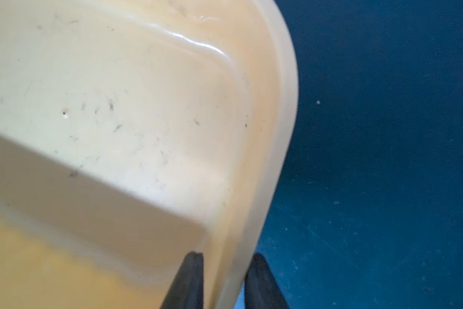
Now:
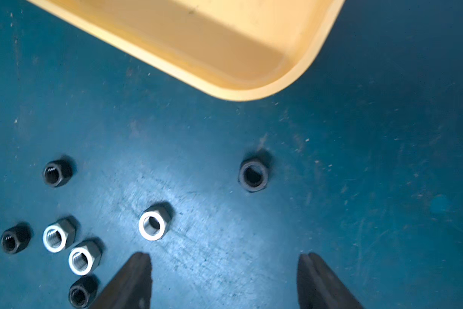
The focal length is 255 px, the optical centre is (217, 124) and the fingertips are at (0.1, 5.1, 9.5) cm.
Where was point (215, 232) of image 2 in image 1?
out of view
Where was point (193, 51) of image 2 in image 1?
[80, 230]
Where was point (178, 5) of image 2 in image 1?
[54, 165]
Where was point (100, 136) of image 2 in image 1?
out of view
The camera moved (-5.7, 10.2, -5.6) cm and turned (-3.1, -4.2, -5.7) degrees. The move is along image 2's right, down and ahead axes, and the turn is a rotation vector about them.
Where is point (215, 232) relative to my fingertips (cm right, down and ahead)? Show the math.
Same point in image 1: out of view, so can't triangulate
Depth by eye ≈ 22.0 cm
Right of the camera ≈ -0.2 cm
Down from the camera ≈ 8.7 cm
From the fingertips = (right, down, depth) - fingertips = (-0.2, 8.7, 22.0) - (0.1, 5.1, 9.5) = (-0.3, 3.6, 12.5) cm
If I closed now, would that point be between the fingertips? no
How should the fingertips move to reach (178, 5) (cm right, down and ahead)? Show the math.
Same point in image 1: (54, 165)
Lens distortion: small, but non-square pixels can throw off triangulation
Depth by eye ≈ 22.3 cm
Right of the camera ≈ -3.4 cm
Down from the camera ≈ -9.7 cm
From the fingertips = (right, down, depth) - fingertips = (-3.4, -9.7, 22.3) - (0.1, 5.1, 9.5) = (-3.5, -14.8, 12.8) cm
If I closed now, would that point be between the fingertips? no
